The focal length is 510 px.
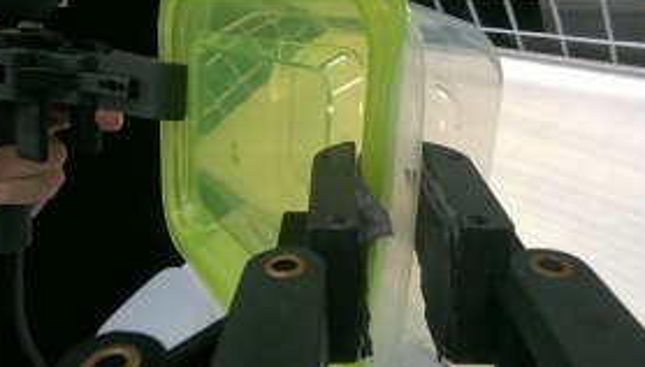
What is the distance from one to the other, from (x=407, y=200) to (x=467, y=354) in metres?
0.03

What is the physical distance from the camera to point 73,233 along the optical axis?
4.035 ft

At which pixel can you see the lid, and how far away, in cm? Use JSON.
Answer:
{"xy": [272, 98], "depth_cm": 17.9}

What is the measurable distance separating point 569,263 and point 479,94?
0.307ft

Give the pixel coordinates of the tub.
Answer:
(458, 89)

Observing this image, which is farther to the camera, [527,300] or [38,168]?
[38,168]

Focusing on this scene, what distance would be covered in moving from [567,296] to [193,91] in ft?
0.58

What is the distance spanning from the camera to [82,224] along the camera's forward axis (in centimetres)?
123.2

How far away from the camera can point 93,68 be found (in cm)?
21.4

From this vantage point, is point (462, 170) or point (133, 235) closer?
point (462, 170)

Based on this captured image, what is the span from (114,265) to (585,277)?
1.39 m

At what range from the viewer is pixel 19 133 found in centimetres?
22.3

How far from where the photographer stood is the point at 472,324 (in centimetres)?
7.7

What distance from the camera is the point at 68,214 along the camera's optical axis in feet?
3.95

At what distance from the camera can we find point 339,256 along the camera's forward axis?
76 mm

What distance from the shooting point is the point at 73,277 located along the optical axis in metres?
1.28

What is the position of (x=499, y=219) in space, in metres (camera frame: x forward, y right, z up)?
(0.075, 0.027, -0.005)

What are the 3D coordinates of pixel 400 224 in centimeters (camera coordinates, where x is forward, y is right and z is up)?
(9.5, 1.5, -0.8)

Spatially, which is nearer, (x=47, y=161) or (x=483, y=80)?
(x=483, y=80)
